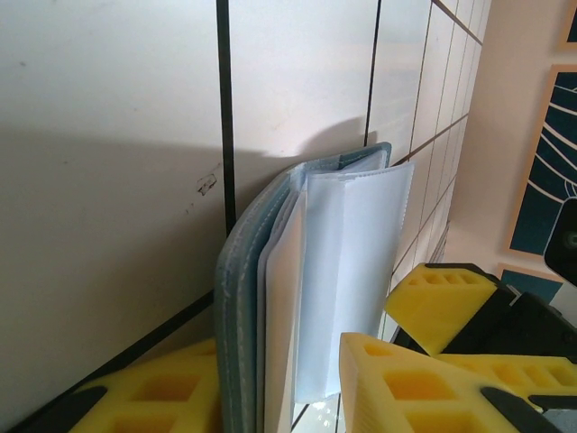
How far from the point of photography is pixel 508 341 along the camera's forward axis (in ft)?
0.650

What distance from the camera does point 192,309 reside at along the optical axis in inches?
3.39

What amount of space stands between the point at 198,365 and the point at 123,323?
17 millimetres

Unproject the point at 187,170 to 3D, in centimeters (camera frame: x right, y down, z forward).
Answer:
(-2.1, -1.0, 7.5)

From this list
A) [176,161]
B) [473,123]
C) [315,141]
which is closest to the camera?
[176,161]

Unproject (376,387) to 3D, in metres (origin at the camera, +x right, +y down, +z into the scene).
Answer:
(0.016, 0.030, 0.063)

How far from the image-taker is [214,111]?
0.078 meters

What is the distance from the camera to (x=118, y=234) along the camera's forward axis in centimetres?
6.4

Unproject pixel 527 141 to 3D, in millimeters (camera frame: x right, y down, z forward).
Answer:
(403, -129, 590)

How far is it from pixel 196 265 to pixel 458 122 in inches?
19.28

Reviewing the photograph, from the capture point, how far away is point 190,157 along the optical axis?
75 millimetres

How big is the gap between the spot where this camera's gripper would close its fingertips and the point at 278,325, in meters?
0.026

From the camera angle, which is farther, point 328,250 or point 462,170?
point 462,170

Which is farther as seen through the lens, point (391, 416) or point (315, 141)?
point (315, 141)

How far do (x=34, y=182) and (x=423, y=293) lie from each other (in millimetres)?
180

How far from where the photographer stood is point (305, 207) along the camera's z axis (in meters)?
0.113

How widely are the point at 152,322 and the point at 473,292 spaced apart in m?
0.176

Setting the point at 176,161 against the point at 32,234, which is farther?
the point at 176,161

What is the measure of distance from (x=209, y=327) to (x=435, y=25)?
0.830ft

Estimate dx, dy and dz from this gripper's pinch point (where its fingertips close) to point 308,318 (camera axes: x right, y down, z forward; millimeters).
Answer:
(7, 2, 37)

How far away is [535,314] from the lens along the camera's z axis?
189 mm

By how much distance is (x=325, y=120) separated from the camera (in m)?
0.128

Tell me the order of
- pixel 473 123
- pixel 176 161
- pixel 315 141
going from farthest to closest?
1. pixel 473 123
2. pixel 315 141
3. pixel 176 161

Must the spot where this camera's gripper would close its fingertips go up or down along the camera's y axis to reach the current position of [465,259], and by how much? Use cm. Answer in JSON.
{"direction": "down", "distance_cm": 4.6}

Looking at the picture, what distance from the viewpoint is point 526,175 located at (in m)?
0.607

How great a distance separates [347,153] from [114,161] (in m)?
0.095

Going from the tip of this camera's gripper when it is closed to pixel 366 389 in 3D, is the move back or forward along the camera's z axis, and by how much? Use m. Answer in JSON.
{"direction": "back", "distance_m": 0.030}
